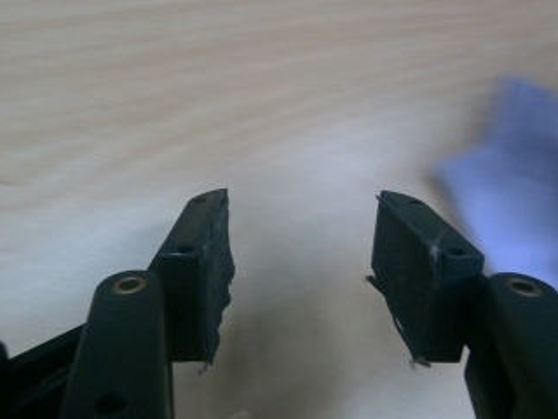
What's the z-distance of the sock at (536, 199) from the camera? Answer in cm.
Roughly 15.5 cm.
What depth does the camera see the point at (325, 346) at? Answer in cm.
About 12.1 cm from the camera.
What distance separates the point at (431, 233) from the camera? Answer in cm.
8.2 cm, roughly.
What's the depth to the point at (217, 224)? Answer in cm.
The depth is 8.9 cm.
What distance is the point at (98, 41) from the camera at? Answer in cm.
The point at (98, 41) sits about 16.7 cm away.
